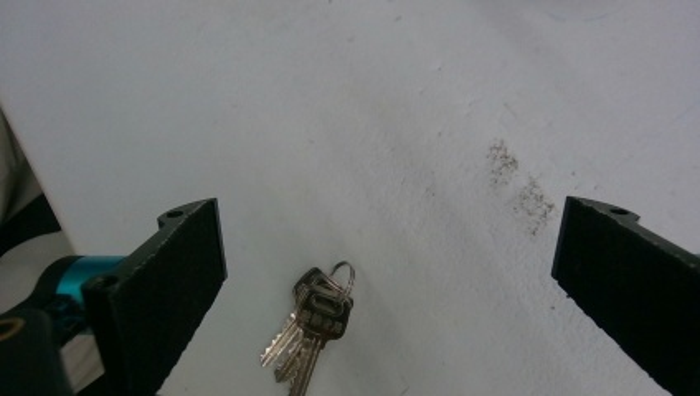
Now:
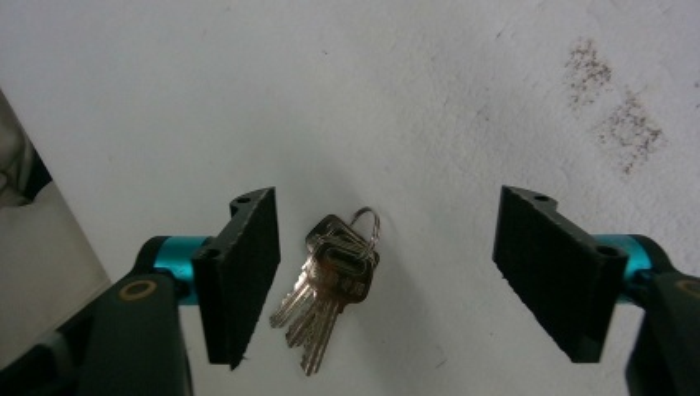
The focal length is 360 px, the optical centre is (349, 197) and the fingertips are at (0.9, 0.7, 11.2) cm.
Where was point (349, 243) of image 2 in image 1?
[330, 290]
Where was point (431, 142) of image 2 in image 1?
[393, 211]
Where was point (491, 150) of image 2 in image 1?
[437, 218]
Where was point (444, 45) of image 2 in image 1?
[401, 139]
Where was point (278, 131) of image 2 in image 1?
[270, 200]
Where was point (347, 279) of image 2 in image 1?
[328, 320]
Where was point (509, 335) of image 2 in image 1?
[457, 365]
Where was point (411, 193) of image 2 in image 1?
[378, 250]
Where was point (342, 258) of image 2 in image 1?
[324, 302]
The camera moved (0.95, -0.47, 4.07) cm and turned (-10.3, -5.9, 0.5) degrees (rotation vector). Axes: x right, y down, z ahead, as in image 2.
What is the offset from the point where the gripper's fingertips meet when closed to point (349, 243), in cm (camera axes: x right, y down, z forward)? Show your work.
In image 1: (330, 290)
Lens distortion: small
Without the rotation = (330, 290) rotated by (10.3, 5.9, -0.5) degrees = (368, 223)
Disparity in y = 223 - 243 = -20 px
Pixels from centre = 223 - 197 = 26 px
Depth = (focal length * move down - pixels from centre * move ahead) / disparity = (360 * (-0.47) - 26 * 4.07) / (-20) = (-169.2 - 105.82) / (-20) = -275.02 / (-20) = 13.8 cm
Right of the camera = (x - centre x) * depth / focal length = (349 - 349) * 13.8 / 360 = 0.0 cm
Down from the camera = (y - centre y) * depth / focal length = (243 - 197) * 13.8 / 360 = 1.8 cm
From the fingertips = (right, down, depth) - fingertips = (0.0, 1.8, 13.8) - (0.9, 0.7, 11.2) = (-0.9, 1.1, 2.6) cm
If I closed now, would that point be between the fingertips? no
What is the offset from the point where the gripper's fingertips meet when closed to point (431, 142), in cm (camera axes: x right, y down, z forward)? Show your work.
In image 1: (393, 211)
Lens distortion: small
Without the rotation = (393, 211) rotated by (10.3, 5.9, -0.5) degrees = (432, 145)
Disparity in y = 145 - 142 = 3 px, too small to triangulate
Estimated depth ≈ 14.9 cm
Right of the camera = (x - centre x) * depth / focal length = (431 - 349) * 14.9 / 360 = 3.4 cm
Down from the camera = (y - centre y) * depth / focal length = (142 - 197) * 14.9 / 360 = -2.3 cm
From the fingertips = (right, down, depth) - fingertips = (3.4, -2.3, 14.9) - (0.9, 0.7, 11.2) = (2.5, -3.0, 3.7) cm
If I closed now, would that point be between the fingertips? no
